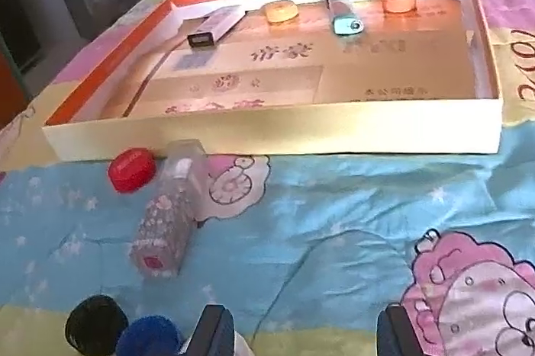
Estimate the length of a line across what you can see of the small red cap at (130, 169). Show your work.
Physical size ≈ 3.1 cm
Endpoints: (111, 183), (153, 155)
Size in pixels = sqrt((153 - 111)^2 + (183 - 155)^2) = 50 px
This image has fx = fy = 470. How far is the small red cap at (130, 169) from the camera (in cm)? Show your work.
Depth = focal length * physical size / size in pixels = 470 * 3.1 / 50 = 29.1 cm
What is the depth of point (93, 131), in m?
0.28
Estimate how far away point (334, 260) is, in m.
0.21
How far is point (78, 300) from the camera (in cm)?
21.9
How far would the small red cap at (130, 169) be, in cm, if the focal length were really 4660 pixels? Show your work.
Depth = focal length * physical size / size in pixels = 4660 * 3.1 / 50 = 288.9 cm
